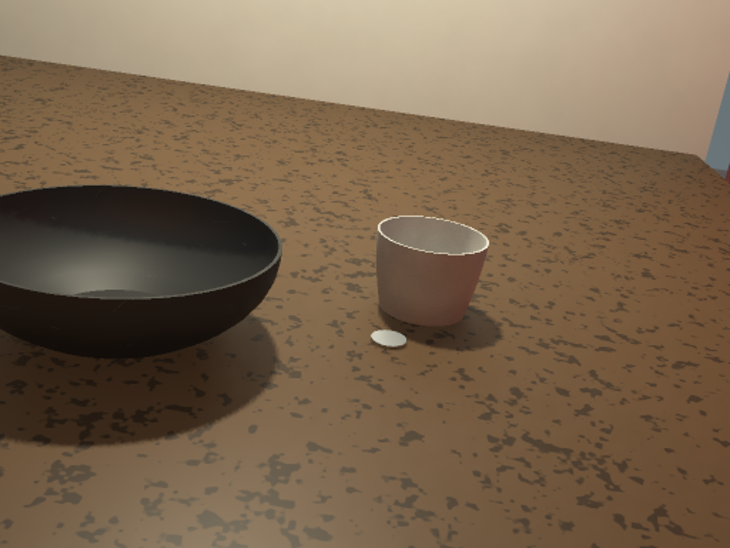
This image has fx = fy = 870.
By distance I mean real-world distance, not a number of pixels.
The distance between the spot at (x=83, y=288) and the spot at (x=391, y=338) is 16.4 centimetres.
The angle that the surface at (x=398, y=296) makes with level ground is 79 deg.
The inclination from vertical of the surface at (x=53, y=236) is 37 deg.
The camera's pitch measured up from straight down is 69 deg.
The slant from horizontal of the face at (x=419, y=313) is 77 deg.
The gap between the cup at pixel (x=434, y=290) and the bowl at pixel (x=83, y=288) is 6.1 centimetres.
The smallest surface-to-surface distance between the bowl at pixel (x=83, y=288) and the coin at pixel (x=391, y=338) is 6.1 centimetres.
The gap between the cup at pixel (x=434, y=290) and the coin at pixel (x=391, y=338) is 1.8 centimetres.
